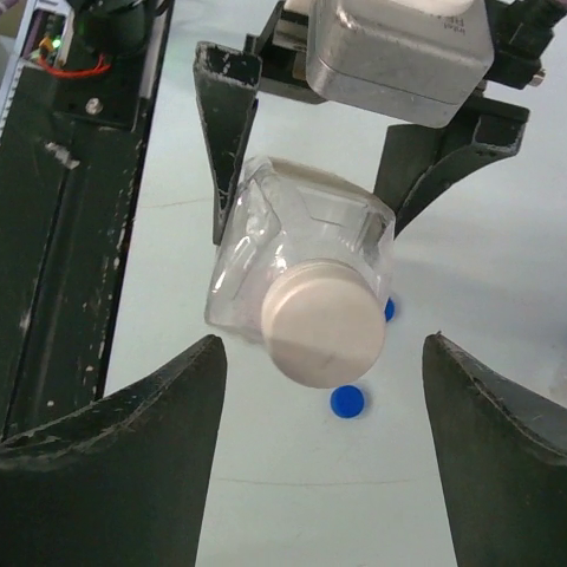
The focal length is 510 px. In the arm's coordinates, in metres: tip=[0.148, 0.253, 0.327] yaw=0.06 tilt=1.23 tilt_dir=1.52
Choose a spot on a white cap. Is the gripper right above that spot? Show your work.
White cap: pixel (325, 337)
Going straight down, the gripper lands at: (308, 354)
Error right in the picture ≈ 0.005 m
Error up in the picture ≈ 0.006 m
Picture right, in the arm's axes = (cos(yaw), sin(yaw)) = (cos(0.06), sin(0.06)) = (0.998, 0.060)
Picture up, in the arm's axes = (-sin(yaw), cos(yaw)) = (-0.060, 0.998)
Move = error right · picture right + error up · picture up = 0.005 · (0.998, 0.060) + 0.006 · (-0.060, 0.998) = (0.005, 0.006) m
Goal = tip + move = (0.148, 0.253) + (0.005, 0.006) = (0.153, 0.259) m
Distance to move = √(0.005² + 0.006²) = 0.008 m
Lined up (within 0.02 m)? 0.008 < 0.02, so yes
